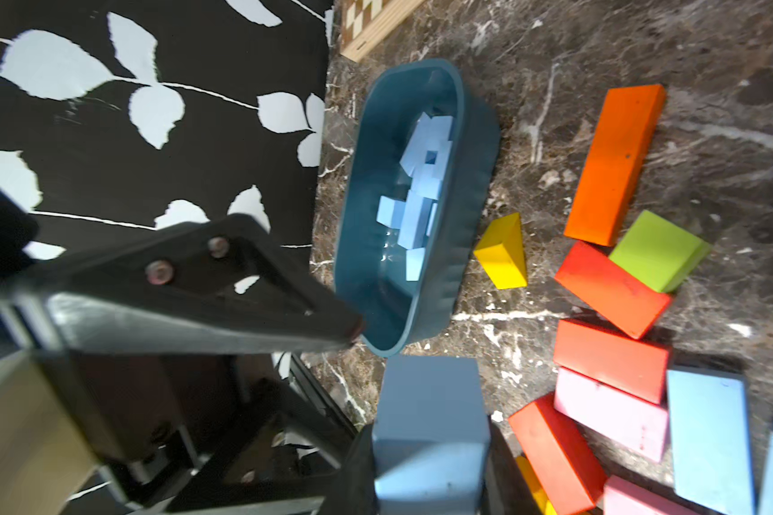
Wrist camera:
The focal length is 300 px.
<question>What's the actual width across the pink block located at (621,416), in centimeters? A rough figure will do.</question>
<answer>It's about 3 centimeters across.</answer>
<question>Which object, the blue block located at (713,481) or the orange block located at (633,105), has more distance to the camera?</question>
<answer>My answer is the orange block.</answer>
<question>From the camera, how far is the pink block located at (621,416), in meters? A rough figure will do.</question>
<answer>About 0.18 meters.</answer>
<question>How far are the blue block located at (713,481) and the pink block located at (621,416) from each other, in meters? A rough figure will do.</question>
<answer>Best guess: 0.04 meters.</answer>
